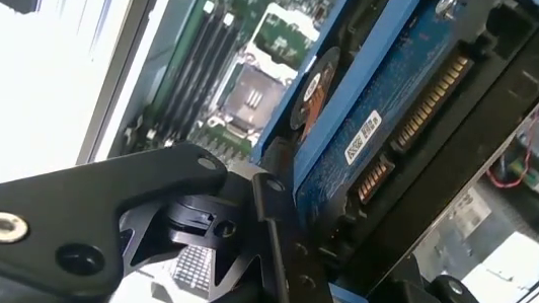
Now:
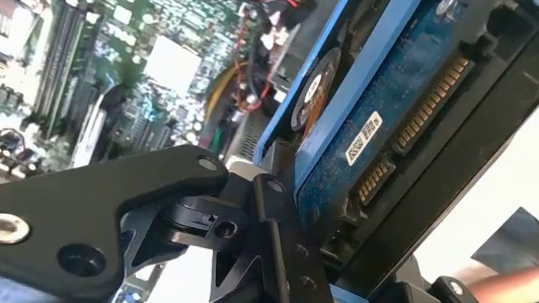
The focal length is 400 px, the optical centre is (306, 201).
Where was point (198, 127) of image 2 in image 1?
hidden
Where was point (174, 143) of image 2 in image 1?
hidden
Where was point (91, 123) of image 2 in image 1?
hidden
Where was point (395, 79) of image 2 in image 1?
on the gripper
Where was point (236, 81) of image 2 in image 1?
hidden
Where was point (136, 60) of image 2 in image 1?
hidden
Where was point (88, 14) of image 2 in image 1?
hidden
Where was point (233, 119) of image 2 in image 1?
hidden
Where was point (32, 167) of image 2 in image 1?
hidden
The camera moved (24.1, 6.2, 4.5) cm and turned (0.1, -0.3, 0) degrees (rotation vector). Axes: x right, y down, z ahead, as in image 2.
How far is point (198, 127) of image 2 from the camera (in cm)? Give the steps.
Same point in image 1: hidden, so can't triangulate
Depth by eye ≈ 43.9 cm
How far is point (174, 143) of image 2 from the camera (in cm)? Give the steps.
Same point in image 1: hidden, so can't triangulate
Depth by eye ≈ 44.9 cm
